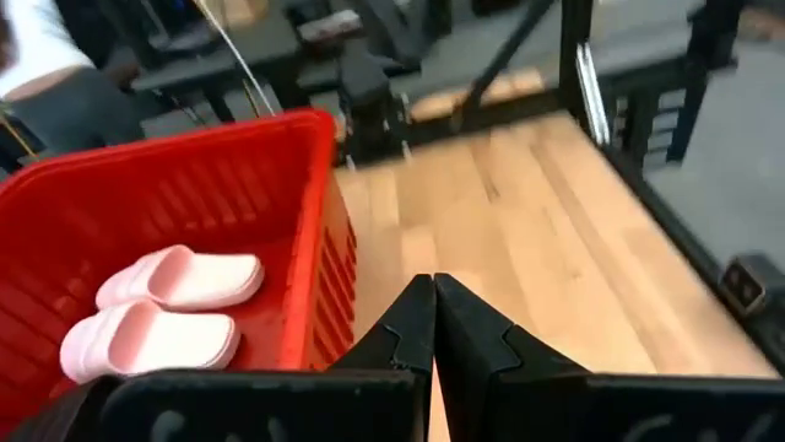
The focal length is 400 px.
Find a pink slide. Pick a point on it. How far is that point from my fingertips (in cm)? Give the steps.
Where the fingertips would meet: at (433, 294), depth ≈ 11.0 cm
Pink slide: at (191, 281), depth ≈ 56.7 cm
Forward = object depth - fingertip depth = 56.7 - 11.0 = 45.7 cm
Right of the fingertips ≈ -30.3 cm
Down from the fingertips ≈ 6.2 cm
Straight-line distance = √(forward² + right² + down²) = √(45.7² + (-30.3)² + 6.2²) = 55.2 cm
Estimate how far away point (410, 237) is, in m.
0.60
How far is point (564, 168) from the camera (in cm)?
62.6
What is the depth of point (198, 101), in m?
1.05
